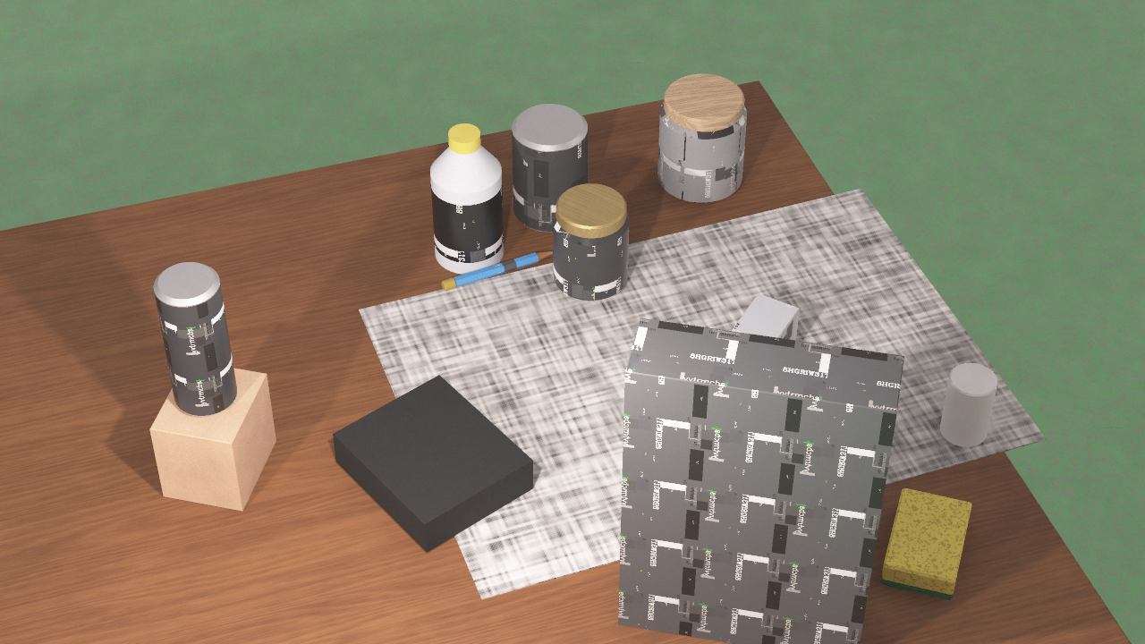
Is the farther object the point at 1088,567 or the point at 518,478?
the point at 1088,567

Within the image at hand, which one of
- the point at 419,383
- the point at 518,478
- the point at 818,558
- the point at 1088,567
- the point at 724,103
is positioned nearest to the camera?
the point at 818,558

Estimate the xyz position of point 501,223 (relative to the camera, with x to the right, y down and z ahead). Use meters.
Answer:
(-0.069, -0.095, 1.942)

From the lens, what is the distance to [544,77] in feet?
11.868

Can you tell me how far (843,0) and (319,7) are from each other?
985 mm

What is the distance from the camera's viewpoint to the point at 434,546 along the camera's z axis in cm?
169.7

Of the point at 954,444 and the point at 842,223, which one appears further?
the point at 842,223

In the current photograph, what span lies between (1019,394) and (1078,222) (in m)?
0.432

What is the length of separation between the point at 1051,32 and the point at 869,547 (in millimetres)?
2408

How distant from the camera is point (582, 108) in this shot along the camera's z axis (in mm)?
3550

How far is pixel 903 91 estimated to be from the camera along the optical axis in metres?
3.588

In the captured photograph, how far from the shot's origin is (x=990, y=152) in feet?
11.356

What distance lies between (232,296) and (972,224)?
171.2 cm

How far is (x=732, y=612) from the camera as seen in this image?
1601mm

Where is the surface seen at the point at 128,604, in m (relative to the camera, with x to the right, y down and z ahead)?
(-0.366, 0.232, 1.657)

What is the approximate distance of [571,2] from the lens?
149.25 inches

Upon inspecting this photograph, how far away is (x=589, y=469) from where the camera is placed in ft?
5.794
